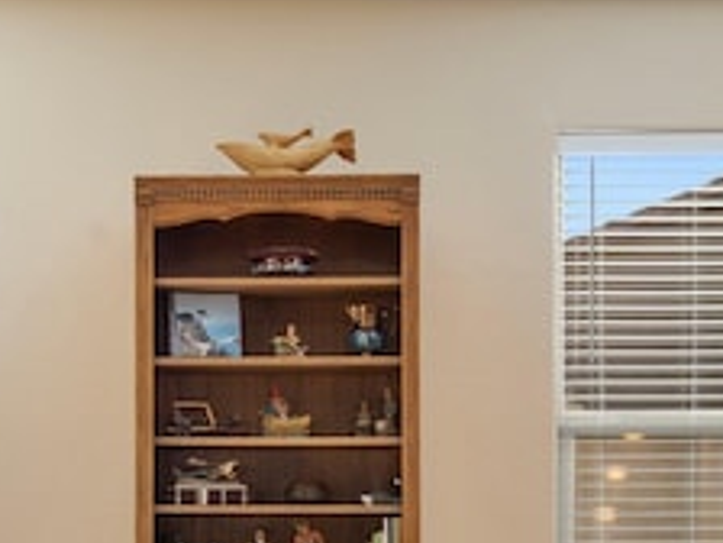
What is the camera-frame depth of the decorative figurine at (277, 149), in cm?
434.8
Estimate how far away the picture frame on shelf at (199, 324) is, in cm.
452.3
